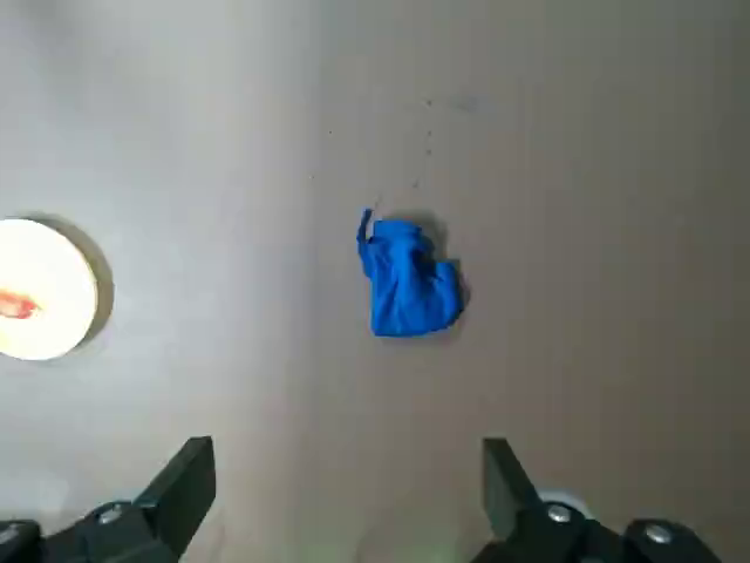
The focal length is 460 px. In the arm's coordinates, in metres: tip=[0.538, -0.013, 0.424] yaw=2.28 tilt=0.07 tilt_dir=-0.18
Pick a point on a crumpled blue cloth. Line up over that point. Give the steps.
Crumpled blue cloth: at (408, 279)
Where the gripper would land: (387, 276)
Error right in the image ≈ 0.025 m
Error up in the image ≈ -0.002 m
Image right, in the arm's axes = (cos(yaw), sin(yaw)) = (cos(2.28), sin(2.28)) = (-0.651, 0.759)
Image up, in the arm's axes = (-sin(yaw), cos(yaw)) = (-0.759, -0.651)
Move = error right * image right + error up * image up = 0.025 * (-0.651, 0.759) + (-0.002) * (-0.759, -0.651) = (-0.015, 0.020) m
Goal = tip + move = (0.538, -0.013) + (-0.015, 0.020) = (0.523, 0.007) m
Distance to move = sqrt((-0.015)^2 + 0.020^2) = 0.025 m
Lined up to begin with (within 0.02 m)? 0.025 >= 0.02, so no
